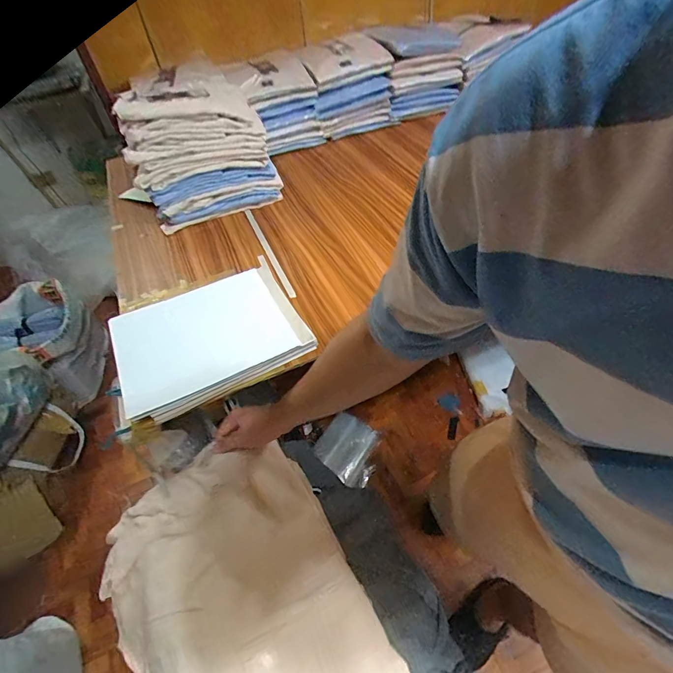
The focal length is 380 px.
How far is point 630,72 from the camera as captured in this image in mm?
171

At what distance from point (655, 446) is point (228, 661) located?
1.914ft

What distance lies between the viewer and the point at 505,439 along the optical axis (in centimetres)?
53.3

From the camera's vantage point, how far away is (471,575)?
1.083 metres

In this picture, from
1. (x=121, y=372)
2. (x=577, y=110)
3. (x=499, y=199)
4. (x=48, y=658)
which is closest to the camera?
(x=577, y=110)

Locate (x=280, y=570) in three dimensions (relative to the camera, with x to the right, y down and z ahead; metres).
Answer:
(-0.089, 0.372, 0.605)

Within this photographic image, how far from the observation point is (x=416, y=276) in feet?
1.047

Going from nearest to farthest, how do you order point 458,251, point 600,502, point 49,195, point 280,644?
point 458,251 < point 600,502 < point 280,644 < point 49,195

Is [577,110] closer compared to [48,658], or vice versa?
[577,110]

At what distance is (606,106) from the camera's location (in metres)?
0.179

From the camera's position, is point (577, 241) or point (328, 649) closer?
point (577, 241)

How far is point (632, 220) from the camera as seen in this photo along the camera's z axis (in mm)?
176

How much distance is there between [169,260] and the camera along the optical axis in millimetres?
811

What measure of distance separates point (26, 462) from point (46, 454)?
57 millimetres

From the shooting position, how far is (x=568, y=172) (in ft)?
0.639

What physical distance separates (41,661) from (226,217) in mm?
1127

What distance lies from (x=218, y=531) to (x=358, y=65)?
1108mm

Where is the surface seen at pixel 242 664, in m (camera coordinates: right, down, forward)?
(-0.127, 0.445, 0.517)

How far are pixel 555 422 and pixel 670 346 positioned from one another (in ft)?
0.381

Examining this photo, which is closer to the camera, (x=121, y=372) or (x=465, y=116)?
(x=465, y=116)

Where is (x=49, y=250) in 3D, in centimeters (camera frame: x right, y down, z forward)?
(-107.4, -32.2, 142.6)

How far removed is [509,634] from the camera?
0.999 m

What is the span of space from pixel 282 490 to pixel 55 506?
963 mm
